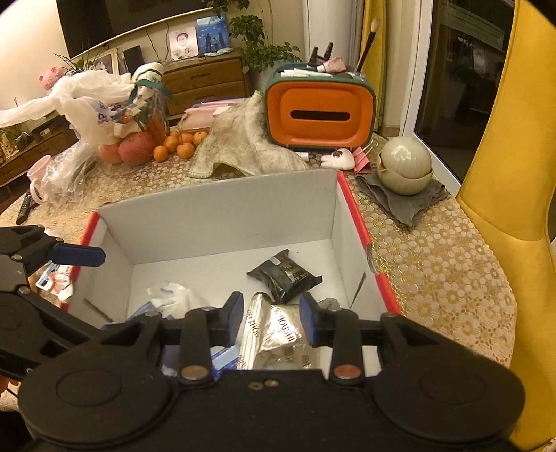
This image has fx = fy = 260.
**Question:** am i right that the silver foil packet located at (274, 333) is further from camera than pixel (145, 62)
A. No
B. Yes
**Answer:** A. No

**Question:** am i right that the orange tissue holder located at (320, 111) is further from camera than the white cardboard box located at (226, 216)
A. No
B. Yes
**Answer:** B. Yes

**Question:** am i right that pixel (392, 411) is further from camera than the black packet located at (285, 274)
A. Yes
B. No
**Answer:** B. No

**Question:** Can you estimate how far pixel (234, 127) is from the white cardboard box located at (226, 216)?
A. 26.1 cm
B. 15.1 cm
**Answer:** A. 26.1 cm

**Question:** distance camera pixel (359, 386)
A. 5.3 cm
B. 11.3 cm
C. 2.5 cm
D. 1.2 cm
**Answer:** A. 5.3 cm

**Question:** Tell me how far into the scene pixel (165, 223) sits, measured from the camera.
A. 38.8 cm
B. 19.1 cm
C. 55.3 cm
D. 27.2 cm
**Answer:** D. 27.2 cm

